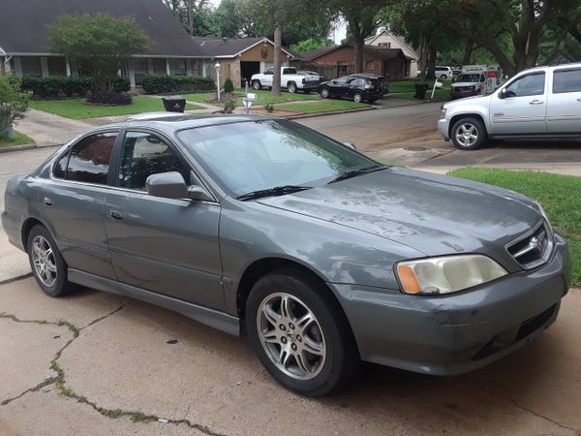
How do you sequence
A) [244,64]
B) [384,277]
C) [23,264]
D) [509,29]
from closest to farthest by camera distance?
[384,277] → [23,264] → [509,29] → [244,64]

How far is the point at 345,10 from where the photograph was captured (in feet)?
77.5

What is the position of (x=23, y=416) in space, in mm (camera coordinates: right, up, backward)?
(-1526, -1133, -3250)

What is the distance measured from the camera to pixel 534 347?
3.66 meters

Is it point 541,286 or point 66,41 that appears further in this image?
point 66,41

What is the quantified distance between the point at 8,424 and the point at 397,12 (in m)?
18.2

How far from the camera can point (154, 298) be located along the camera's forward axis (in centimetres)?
402

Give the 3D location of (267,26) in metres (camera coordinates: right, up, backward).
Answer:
(-1.18, 9.88, -29.36)

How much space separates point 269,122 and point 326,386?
225cm

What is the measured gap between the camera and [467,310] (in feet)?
8.82

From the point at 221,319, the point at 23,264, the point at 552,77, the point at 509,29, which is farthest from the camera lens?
the point at 509,29

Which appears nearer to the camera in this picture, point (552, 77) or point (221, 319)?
point (221, 319)

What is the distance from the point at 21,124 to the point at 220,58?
2480 cm

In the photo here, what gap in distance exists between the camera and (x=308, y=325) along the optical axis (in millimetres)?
3146

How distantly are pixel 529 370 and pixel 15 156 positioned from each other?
618 inches

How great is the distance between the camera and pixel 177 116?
4.66m

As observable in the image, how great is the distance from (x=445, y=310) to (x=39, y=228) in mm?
3811

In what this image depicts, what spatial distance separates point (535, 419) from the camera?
2926 mm

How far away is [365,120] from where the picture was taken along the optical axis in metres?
23.2

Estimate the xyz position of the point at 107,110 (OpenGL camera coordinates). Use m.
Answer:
(-8.55, 4.99, -26.47)

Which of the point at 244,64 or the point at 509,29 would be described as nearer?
the point at 509,29

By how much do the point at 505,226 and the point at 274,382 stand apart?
5.35 feet

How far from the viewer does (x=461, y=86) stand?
110 ft
